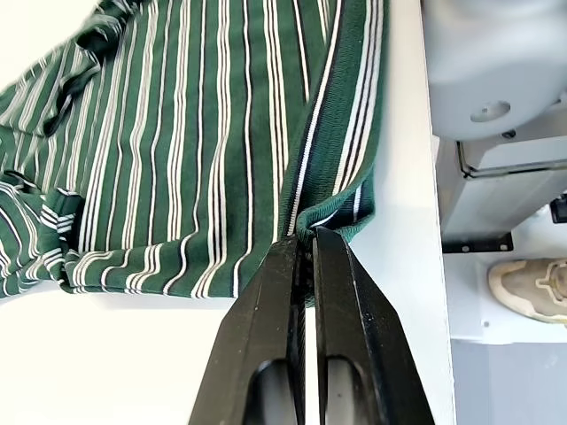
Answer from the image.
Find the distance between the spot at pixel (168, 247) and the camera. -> 17.3 cm
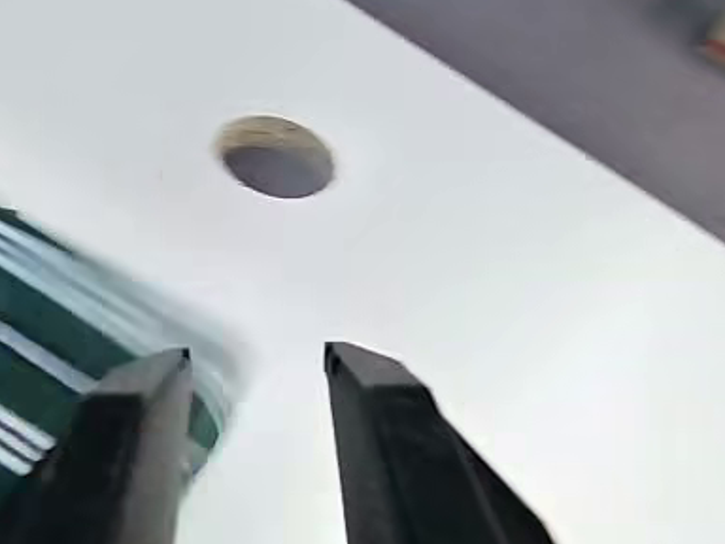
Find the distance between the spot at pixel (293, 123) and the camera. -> 27.2 cm
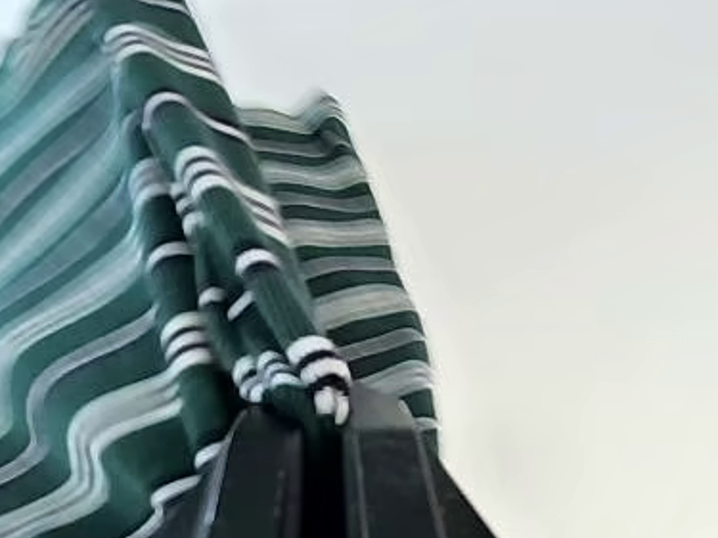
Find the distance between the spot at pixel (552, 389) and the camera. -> 19.0 cm
